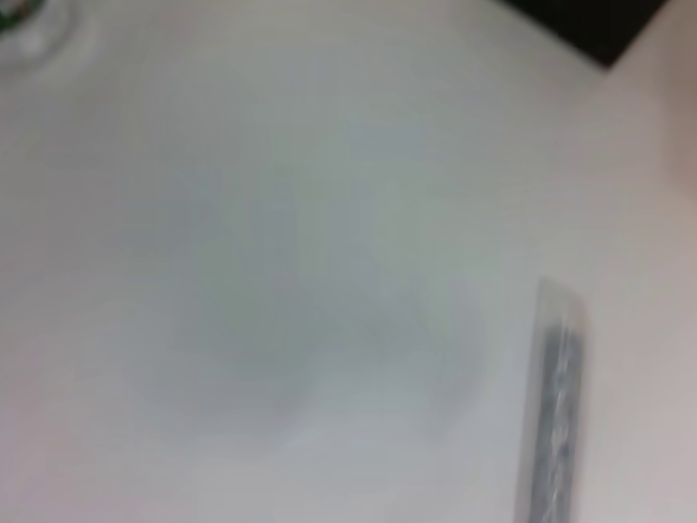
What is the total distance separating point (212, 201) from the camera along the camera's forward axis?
11.52 inches

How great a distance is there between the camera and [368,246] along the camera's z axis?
288mm

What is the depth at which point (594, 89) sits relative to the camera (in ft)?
0.989

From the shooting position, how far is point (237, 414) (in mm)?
276

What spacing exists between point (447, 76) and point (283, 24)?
2.88 inches

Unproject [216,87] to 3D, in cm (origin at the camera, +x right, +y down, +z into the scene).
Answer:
(-5.5, -7.3, 30.2)

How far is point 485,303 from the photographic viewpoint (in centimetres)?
28.4

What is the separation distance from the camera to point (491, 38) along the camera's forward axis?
30.6 cm

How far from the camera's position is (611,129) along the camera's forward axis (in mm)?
298

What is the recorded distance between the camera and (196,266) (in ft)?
0.942

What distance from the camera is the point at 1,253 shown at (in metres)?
0.290

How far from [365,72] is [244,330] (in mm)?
119

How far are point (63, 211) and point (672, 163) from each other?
0.815 ft

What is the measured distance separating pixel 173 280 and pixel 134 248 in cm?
2.1

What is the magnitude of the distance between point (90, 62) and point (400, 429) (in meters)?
0.198

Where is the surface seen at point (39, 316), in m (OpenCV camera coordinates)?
(-0.121, 0.021, 0.285)

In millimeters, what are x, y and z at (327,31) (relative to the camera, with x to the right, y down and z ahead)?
(-9, -98, 307)

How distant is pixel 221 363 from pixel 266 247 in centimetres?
4.9
